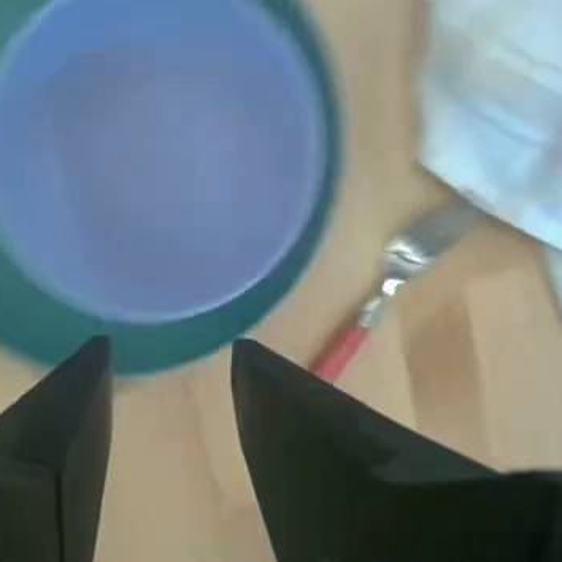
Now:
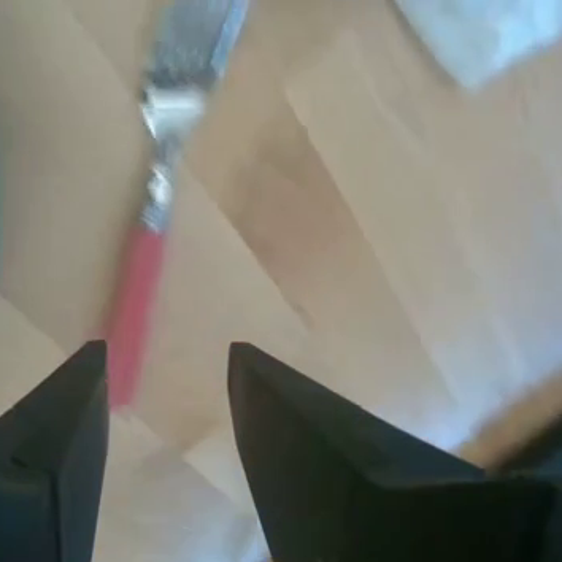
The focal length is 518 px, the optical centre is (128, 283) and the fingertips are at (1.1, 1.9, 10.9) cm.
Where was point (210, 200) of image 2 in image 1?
[397, 329]
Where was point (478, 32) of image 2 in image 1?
out of view
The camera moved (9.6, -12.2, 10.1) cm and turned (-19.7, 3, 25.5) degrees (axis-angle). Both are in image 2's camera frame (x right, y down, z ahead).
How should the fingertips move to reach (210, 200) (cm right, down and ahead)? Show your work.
Same point in image 1: (397, 329)
Lens distortion: small
Without the rotation = (397, 329) rotated by (19.7, -3, -25.5) degrees = (334, 33)
Disparity in y = 33 − 200 = -167 px
Pixels from centre = 33 − 283 = -250 px
Depth = (focal length × move down − pixels from centre × move ahead) ÷ disparity = (518 × (-12.2) − (-250) × 10.1) ÷ (-167) = (-6319.6 − (-2525)) ÷ (-167) = -3794.6 ÷ (-167) = 22.7 cm
Right of the camera = (x − centre x) × depth ÷ focal length = (210 − 128) × 22.7 ÷ 518 = 3.6 cm
Down from the camera = (y − centre y) × depth ÷ focal length = (200 − 283) × 22.7 ÷ 518 = -3.6 cm
Offset = (right, down, depth) − fingertips = (3.6, -3.6, 22.7) − (1.1, 1.9, 10.9) = (2.5, -5.5, 11.8) cm
Would closing now pinch that exact spot? no
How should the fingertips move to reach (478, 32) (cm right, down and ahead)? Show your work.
Same point in image 1: out of view, so can't triangulate
Estimated depth ≈ 21.5 cm
Right of the camera ≈ 14.8 cm
Down from the camera ≈ -10.6 cm
Offset = (right, down, depth) − fingertips = (14.8, -10.6, 21.5) − (1.1, 1.9, 10.9) = (13.7, -12.5, 10.6) cm
Would closing now pinch that exact spot? no
